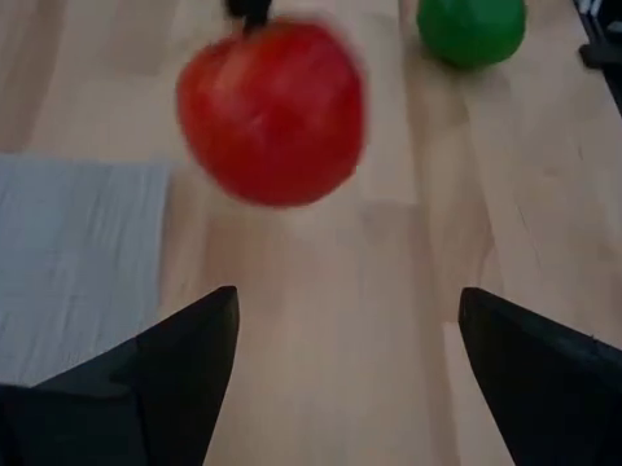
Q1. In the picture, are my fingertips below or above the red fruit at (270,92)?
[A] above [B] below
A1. B

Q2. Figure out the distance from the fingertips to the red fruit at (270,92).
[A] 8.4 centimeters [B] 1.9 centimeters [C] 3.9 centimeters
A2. A

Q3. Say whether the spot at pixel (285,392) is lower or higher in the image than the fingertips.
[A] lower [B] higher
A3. A

